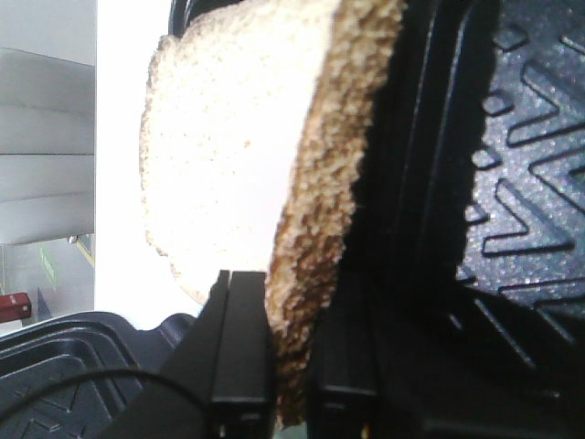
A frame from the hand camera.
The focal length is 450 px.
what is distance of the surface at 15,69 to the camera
1102 millimeters
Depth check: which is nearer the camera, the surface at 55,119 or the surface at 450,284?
The surface at 450,284
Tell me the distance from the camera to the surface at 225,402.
72 millimeters
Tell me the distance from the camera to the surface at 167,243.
181 millimeters
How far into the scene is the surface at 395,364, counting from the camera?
77 millimeters
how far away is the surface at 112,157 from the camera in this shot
450 millimeters
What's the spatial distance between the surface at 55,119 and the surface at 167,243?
1221 millimeters
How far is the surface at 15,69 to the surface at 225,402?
1276 millimeters
